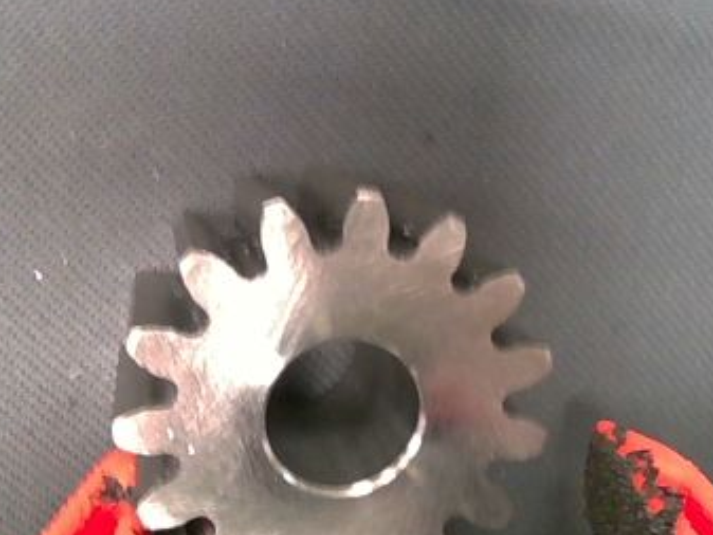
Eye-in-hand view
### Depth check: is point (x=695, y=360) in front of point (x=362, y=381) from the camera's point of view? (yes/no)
no

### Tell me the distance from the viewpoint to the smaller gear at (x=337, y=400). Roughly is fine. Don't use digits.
eighty-eight millimetres

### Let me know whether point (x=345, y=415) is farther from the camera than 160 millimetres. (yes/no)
no

